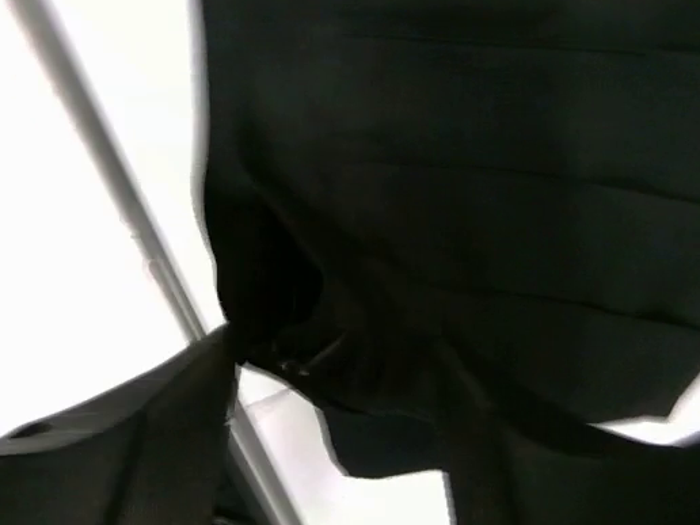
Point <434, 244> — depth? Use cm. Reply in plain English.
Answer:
I'd say 20.9 cm.
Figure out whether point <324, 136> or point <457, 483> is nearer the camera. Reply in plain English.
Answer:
Point <457, 483> is closest.
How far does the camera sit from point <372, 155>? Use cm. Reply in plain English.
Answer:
20.0 cm, roughly.
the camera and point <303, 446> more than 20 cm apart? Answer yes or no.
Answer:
yes
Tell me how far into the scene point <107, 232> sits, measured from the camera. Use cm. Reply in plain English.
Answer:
About 25.7 cm.
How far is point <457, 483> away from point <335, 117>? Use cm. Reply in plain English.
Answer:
Best guess: 13.6 cm.
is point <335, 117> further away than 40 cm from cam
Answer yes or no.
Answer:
no
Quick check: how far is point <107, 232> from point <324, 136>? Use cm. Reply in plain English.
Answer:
I'd say 12.5 cm.
